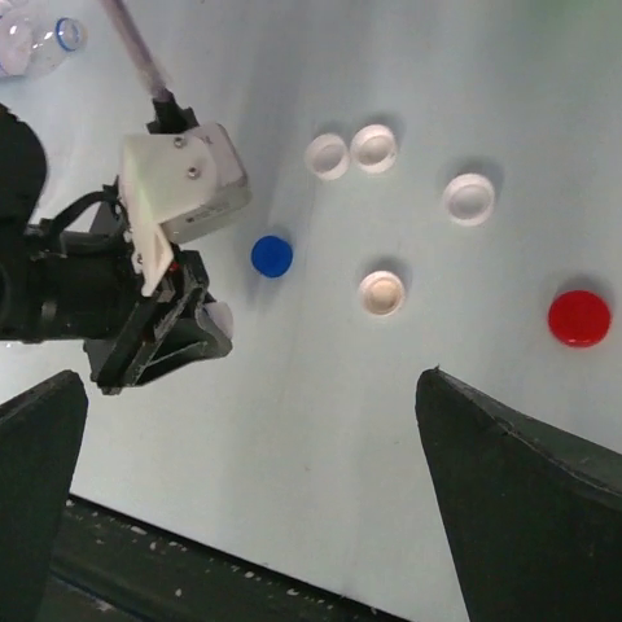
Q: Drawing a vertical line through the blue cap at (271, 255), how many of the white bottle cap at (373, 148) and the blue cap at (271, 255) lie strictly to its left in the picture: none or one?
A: none
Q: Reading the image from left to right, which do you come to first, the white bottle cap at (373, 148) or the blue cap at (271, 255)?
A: the blue cap
